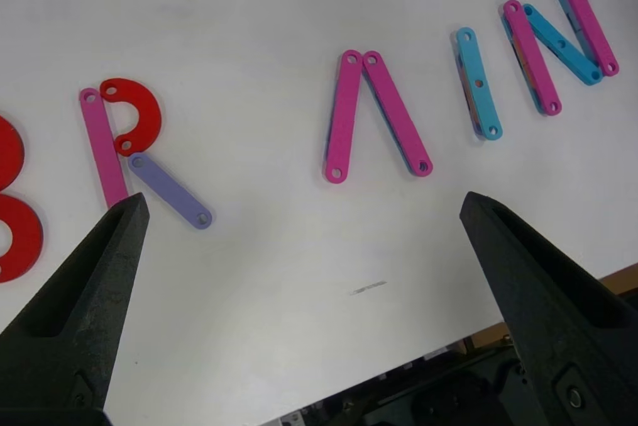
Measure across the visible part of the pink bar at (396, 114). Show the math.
Physical size ≈ 13.2 cm
Edge pixels: (367, 51), (425, 175)
Size in the image = sqrt((425 - 367)^2 + (175 - 51)^2) = 137 px
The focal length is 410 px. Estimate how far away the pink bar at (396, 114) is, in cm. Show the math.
Distance = focal length * physical size / size in the image = 410 * 13.2 / 137 = 39.5 cm
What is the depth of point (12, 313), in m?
0.314
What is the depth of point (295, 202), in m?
0.364
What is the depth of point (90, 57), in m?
0.354
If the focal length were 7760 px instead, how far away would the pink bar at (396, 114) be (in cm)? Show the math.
Distance = focal length * physical size / size in the image = 7760 * 13.2 / 137 = 747.7 cm
